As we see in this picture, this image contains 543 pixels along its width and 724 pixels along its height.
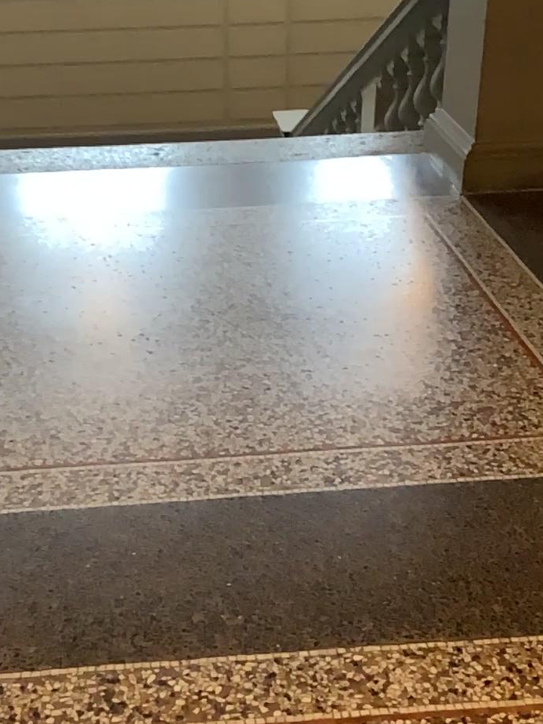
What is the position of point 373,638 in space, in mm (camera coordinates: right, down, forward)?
(187, 510, 2308)

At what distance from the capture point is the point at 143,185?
189 inches

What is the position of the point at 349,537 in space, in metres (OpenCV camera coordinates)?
(0.16, 0.37, 2.60)

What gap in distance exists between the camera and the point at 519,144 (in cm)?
463

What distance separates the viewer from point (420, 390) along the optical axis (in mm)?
3217

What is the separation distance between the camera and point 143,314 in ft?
12.0

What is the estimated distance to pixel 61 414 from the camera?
122 inches

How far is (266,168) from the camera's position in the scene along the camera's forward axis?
16.5 ft

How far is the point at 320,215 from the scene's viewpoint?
450cm

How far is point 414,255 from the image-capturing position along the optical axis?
411cm

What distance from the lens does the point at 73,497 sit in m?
2.74

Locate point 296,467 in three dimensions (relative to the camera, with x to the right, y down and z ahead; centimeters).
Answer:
(6, 24, 286)
